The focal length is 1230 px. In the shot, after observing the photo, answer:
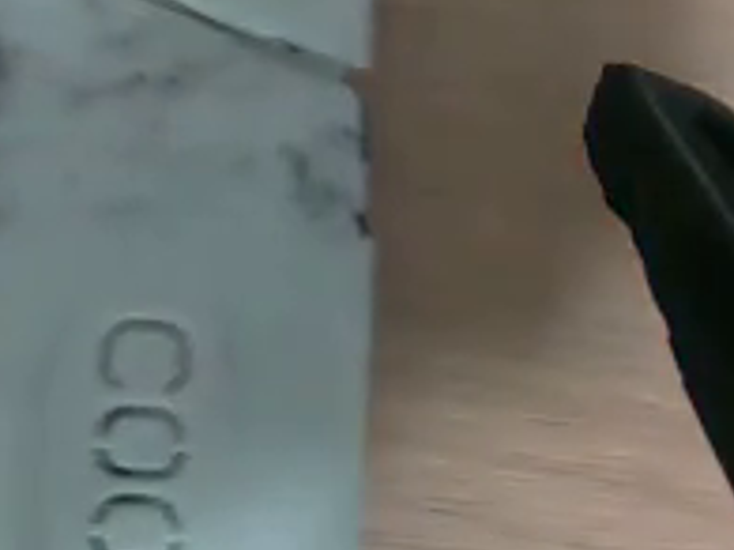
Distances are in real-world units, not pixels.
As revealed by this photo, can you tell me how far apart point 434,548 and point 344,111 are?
0.051m

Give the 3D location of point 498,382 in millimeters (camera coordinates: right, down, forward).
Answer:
(13, 11, 142)

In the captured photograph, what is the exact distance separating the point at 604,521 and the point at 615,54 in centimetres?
5.1

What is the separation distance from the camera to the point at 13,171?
4.51 inches

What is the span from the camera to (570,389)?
14.4 cm

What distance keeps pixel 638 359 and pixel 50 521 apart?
0.065 m

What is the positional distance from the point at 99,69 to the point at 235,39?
1.4 cm

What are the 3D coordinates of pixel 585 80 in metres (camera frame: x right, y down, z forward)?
(0.022, -0.021, 0.138)

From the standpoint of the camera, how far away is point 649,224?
122 mm

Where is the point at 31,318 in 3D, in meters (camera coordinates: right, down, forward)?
(-0.032, 0.005, 0.117)

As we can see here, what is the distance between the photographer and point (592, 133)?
134 mm

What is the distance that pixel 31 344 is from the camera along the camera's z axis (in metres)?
0.118

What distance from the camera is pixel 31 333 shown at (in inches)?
4.63

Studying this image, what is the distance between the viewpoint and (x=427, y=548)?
0.473 feet

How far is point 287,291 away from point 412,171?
2.1 centimetres

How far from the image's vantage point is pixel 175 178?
0.118 metres

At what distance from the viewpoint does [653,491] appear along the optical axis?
0.149m

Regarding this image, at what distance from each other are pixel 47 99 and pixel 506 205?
0.051 metres
